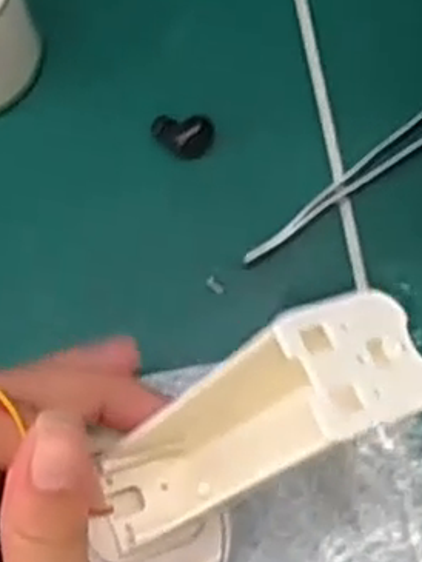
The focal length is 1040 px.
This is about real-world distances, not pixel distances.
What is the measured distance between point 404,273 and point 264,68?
0.089 meters

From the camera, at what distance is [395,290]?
1.145 feet

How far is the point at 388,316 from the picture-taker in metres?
0.214

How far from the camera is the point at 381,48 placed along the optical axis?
1.211ft

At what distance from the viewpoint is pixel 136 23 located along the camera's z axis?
1.247 feet

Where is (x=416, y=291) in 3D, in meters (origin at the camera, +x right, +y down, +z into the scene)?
(0.068, 0.004, 0.350)

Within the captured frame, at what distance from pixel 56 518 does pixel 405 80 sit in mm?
203

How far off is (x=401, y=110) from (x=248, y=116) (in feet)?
0.171

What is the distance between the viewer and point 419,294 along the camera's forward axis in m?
0.349

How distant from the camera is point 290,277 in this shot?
35.2cm

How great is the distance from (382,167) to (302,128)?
1.25 inches

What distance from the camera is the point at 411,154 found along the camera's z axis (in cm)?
35.5

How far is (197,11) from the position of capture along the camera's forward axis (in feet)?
1.252

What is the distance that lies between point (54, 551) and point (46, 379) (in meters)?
0.046

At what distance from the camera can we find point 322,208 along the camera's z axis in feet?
1.164

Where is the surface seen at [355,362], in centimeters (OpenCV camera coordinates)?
(2.8, 1.6, 20.4)

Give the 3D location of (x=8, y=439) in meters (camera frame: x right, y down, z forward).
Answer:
(-0.049, 0.038, 0.247)

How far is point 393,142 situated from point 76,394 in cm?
15.2
